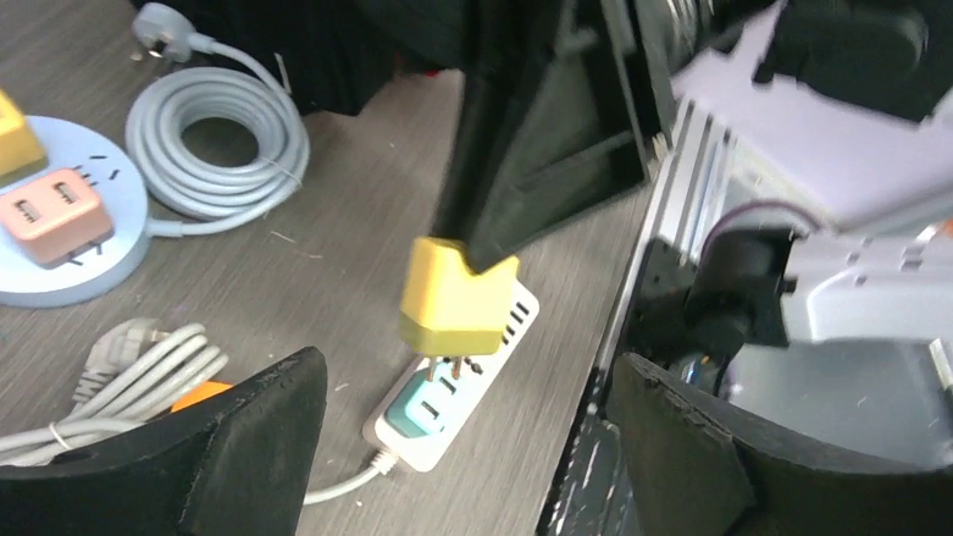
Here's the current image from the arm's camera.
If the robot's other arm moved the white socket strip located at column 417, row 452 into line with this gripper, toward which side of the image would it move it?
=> right
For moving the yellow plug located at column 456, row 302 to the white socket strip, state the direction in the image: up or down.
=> down
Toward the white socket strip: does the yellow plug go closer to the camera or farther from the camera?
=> farther
